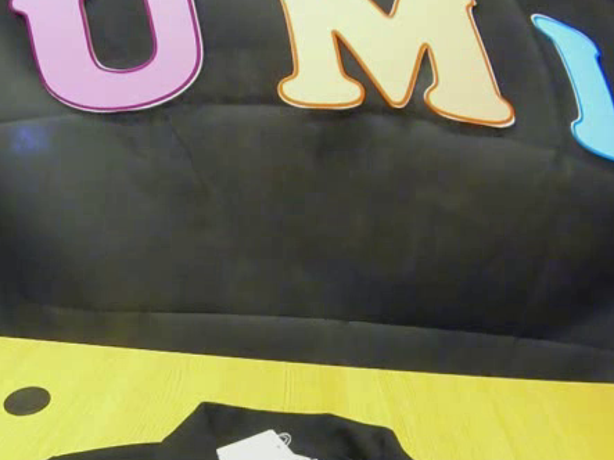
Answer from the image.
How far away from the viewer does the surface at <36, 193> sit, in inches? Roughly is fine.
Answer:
28
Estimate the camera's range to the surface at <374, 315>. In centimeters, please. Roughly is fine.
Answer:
77
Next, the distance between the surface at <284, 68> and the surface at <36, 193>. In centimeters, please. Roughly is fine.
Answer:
49
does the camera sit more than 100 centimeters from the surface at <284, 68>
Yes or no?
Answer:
No
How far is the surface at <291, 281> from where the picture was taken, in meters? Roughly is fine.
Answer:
0.76
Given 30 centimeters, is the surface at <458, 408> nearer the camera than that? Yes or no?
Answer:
No
